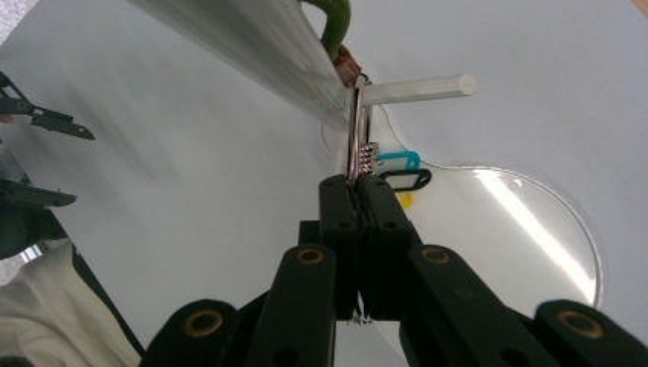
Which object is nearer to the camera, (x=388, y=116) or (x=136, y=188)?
(x=388, y=116)

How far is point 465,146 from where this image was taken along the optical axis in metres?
0.256

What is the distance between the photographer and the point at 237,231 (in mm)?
302

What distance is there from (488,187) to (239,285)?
227 millimetres

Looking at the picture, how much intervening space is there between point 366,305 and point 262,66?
6.7cm

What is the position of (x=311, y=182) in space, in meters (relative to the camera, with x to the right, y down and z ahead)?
(-0.011, 0.000, 0.285)

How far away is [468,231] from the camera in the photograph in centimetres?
25.0

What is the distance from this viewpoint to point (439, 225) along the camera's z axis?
9.99 inches

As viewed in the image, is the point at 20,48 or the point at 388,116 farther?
the point at 20,48

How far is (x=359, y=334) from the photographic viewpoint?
282 mm

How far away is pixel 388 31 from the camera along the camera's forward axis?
265mm

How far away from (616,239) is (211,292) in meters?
0.330

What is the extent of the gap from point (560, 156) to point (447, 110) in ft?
0.287

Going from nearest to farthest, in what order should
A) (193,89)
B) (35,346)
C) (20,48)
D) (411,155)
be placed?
(411,155) < (193,89) < (20,48) < (35,346)

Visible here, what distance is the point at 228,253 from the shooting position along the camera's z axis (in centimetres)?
30.5

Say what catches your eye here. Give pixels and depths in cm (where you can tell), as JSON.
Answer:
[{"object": "peg", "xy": [416, 87], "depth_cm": 11.1}, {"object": "key ring", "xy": [356, 129]}]

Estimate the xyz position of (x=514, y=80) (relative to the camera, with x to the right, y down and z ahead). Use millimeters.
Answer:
(143, -77, 247)

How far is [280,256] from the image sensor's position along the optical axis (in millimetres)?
294
